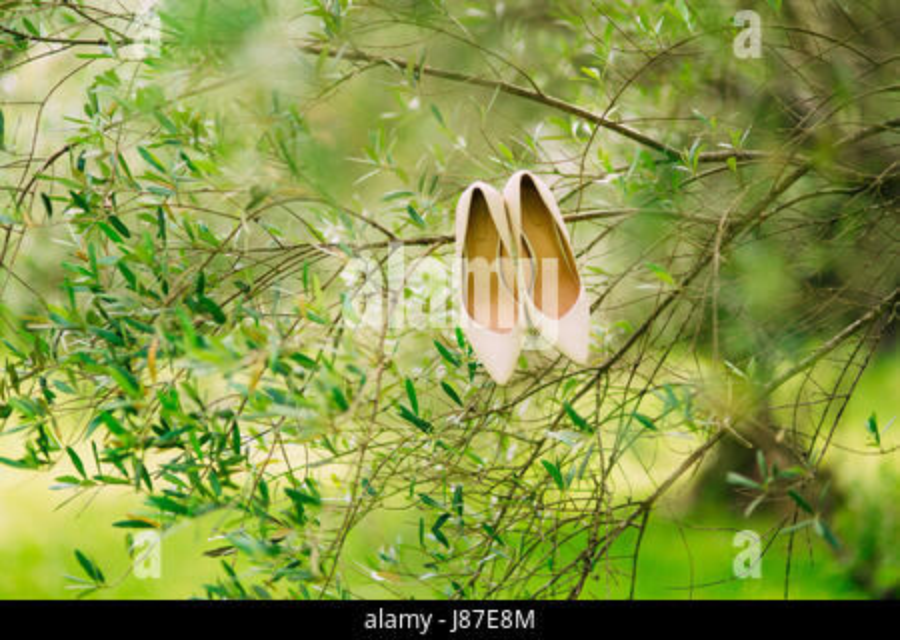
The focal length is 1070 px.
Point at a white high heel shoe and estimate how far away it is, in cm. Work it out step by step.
Location: (485, 281)
Edges: (475, 183), (499, 383)
Size in the image = √((499 - 475)² + (383 - 183)²) = 201 px
Actual size ≈ 23.5 cm
Distance = focal length · actual size / size in the image = 1070 · 23.5 / 201 = 125.1 cm
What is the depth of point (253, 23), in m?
1.033
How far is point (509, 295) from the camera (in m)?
1.259
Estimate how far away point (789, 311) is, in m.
1.415
